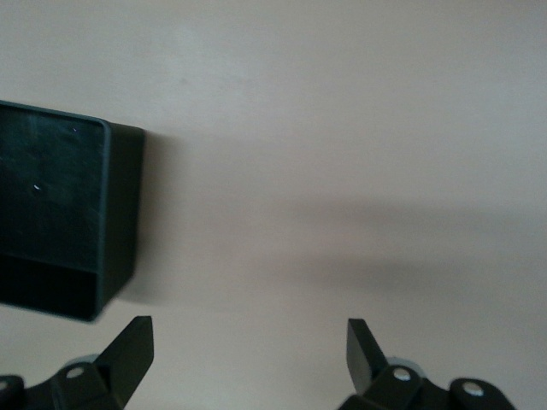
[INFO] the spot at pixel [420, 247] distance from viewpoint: 17.2in
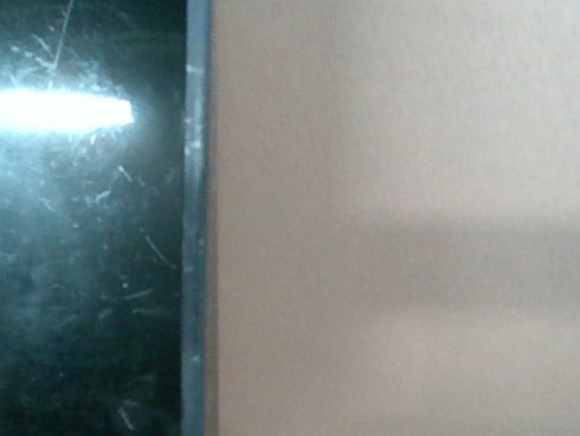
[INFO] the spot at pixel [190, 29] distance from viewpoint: 4.7in
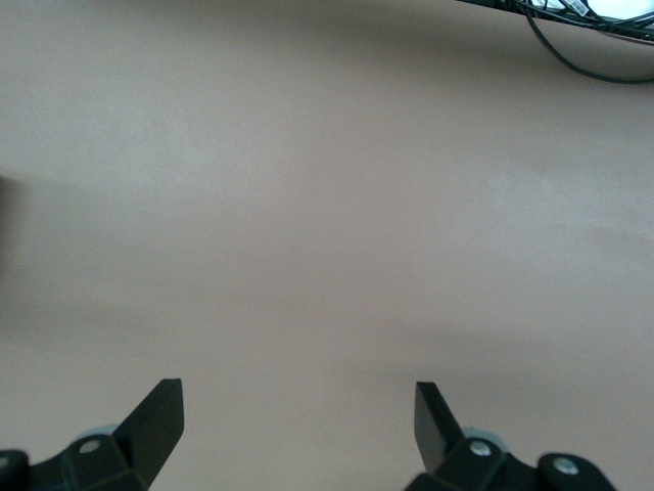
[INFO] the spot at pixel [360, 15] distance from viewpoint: 22.7in
